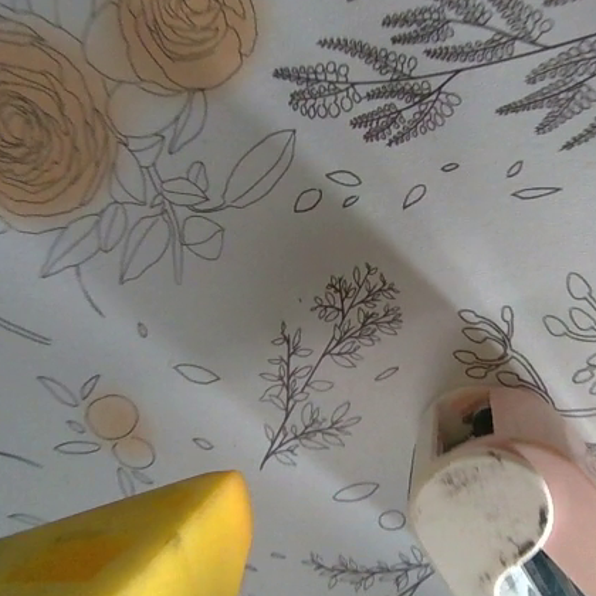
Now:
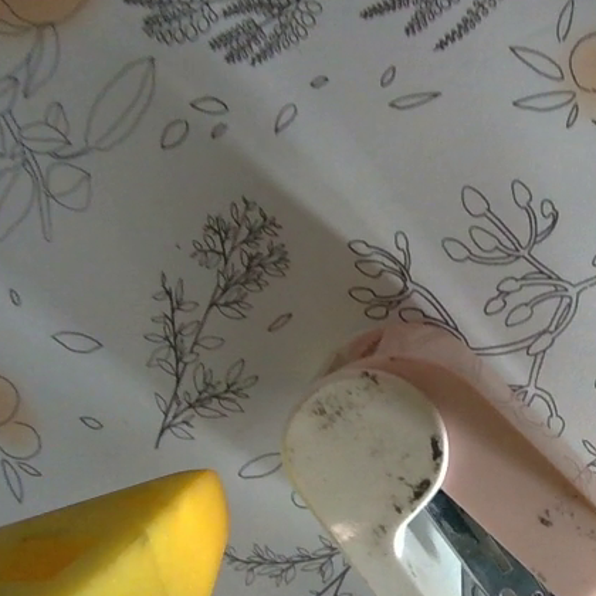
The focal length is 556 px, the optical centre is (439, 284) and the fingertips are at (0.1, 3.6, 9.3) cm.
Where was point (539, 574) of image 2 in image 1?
out of view
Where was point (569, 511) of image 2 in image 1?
out of view
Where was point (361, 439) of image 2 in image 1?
[480, 505]
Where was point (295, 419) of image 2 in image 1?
[426, 485]
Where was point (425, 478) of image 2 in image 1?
[529, 540]
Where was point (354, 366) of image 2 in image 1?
[479, 444]
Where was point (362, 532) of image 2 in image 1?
[469, 577]
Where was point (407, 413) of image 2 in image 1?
[523, 487]
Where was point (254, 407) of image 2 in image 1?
[354, 443]
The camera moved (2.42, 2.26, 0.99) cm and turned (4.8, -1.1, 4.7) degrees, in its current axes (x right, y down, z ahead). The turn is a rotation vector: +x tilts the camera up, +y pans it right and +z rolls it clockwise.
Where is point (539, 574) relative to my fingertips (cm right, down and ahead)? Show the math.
In image 1: out of view, so can't triangulate
Depth ≈ 8.9 cm
Right of the camera = (x - centre x) · depth / focal length = (539 - 439) · 8.9 / 556 = 1.6 cm
Down from the camera = (y - centre y) · depth / focal length = (574 - 284) · 8.9 / 556 = 4.6 cm
From the fingertips = (right, down, depth) - fingertips = (1.6, 4.6, 8.9) - (0.1, 3.6, 9.3) = (1.5, 1.0, -0.4) cm
Between the fingers? yes
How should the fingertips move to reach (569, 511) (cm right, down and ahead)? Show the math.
In image 1: out of view, so can't triangulate
Depth ≈ 8.7 cm
Right of the camera = (x - centre x) · depth / focal length = (569 - 439) · 8.7 / 556 = 2.0 cm
Down from the camera = (y - centre y) · depth / focal length = (511 - 284) · 8.7 / 556 = 3.6 cm
From the fingertips = (right, down, depth) - fingertips = (2.0, 3.6, 8.7) - (0.1, 3.6, 9.3) = (1.9, 0.0, -0.6) cm
Between the fingers? yes
